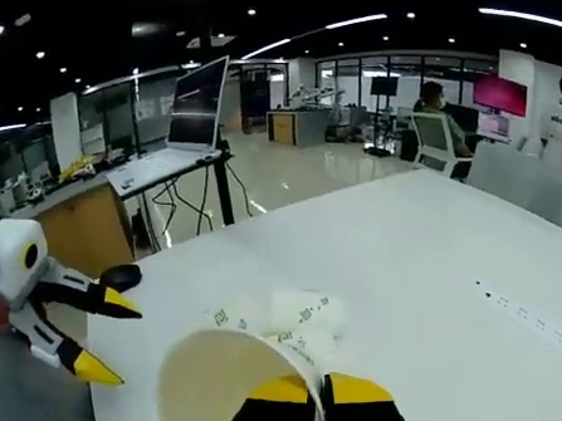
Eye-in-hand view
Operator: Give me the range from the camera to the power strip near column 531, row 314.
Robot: Estimated at 0.27 meters.
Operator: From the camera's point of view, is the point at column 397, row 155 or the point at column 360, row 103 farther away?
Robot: The point at column 360, row 103 sits farther back.
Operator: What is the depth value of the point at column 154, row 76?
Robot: Its depth is about 4.77 meters.
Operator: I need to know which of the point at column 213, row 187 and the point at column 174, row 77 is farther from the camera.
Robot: Probably the point at column 174, row 77.
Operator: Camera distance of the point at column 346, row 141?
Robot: The camera is 4.84 meters from the point at column 346, row 141.
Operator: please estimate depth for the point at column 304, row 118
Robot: It's roughly 4.47 meters from the lens.
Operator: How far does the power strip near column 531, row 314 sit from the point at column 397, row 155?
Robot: ~4.01 meters
